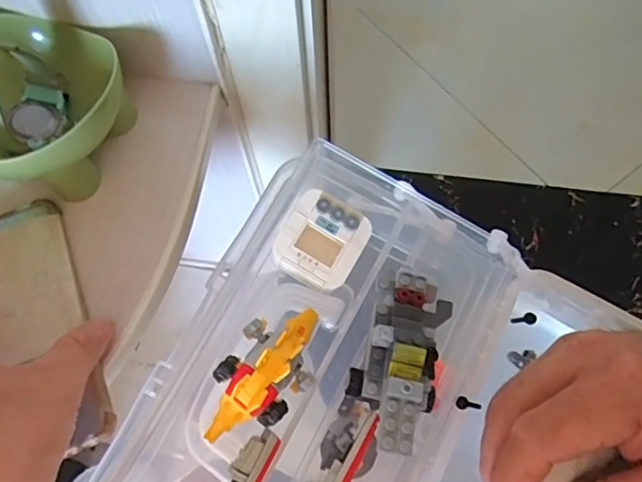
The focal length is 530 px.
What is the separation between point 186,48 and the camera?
14.86 inches

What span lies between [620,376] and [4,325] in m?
0.340

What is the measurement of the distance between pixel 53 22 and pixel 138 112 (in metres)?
0.079

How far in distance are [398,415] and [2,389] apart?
18.6cm

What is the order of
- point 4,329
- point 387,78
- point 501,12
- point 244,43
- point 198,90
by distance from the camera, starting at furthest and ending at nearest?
point 501,12, point 387,78, point 198,90, point 244,43, point 4,329

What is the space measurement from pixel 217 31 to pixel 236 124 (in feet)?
0.350

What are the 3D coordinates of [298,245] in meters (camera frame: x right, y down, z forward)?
(-0.011, 0.002, 0.266)

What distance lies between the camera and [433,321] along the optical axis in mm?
272

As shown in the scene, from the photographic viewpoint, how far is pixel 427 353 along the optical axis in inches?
10.00

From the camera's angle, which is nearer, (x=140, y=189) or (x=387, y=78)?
(x=140, y=189)

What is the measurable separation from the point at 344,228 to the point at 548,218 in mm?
787

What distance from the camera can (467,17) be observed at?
1.279 meters

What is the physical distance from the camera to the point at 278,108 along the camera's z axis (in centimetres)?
43.7

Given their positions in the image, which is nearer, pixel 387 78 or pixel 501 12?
pixel 387 78

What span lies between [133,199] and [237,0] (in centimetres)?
15.5

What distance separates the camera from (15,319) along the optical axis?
33.2 centimetres

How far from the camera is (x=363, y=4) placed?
1099mm

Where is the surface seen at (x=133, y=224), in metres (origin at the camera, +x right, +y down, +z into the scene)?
(-0.133, -0.012, 0.379)

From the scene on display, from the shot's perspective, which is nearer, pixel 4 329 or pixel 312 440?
pixel 4 329

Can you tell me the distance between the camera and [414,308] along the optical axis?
27.1cm

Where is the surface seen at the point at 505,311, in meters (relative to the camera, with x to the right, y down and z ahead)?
(0.115, 0.044, 0.332)

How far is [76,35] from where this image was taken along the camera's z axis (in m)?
0.371

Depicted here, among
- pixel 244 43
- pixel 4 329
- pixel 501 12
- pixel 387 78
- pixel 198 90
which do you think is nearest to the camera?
pixel 4 329
